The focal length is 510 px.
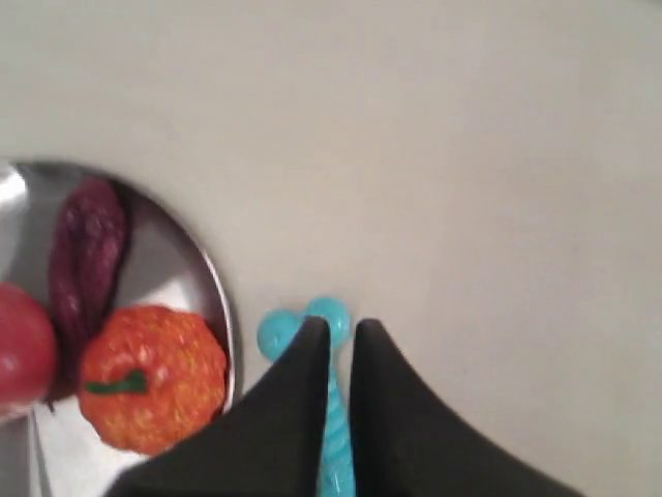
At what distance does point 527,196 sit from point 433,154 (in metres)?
0.07

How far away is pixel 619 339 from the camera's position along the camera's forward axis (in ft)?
1.16

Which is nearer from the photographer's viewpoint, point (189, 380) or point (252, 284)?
point (189, 380)

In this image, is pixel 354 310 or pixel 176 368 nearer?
pixel 176 368

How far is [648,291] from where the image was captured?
14.25 inches

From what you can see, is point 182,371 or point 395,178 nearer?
point 182,371

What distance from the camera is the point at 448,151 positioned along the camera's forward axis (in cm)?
38.0

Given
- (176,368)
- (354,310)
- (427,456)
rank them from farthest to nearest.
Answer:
(354,310) → (176,368) → (427,456)

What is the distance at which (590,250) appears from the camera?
36.7cm

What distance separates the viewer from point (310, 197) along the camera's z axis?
1.207ft

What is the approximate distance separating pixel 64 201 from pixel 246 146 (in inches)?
4.99

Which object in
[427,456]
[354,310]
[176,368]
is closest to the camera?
[427,456]

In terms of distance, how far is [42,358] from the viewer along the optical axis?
11.53 inches

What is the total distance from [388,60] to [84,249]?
25.5 cm

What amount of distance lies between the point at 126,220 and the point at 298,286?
12.2 centimetres

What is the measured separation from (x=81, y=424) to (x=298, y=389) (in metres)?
0.30

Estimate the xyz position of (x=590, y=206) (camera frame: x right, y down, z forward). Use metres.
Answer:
(0.190, -0.015, 0.375)

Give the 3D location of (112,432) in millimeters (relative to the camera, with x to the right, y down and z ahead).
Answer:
(-119, 112, 281)

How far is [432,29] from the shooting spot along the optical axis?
1.318ft

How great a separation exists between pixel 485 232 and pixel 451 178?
46 millimetres

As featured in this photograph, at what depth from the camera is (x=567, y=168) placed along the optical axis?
381mm

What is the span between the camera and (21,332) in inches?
11.13

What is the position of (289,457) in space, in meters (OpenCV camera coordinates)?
(-0.005, 0.028, 0.062)
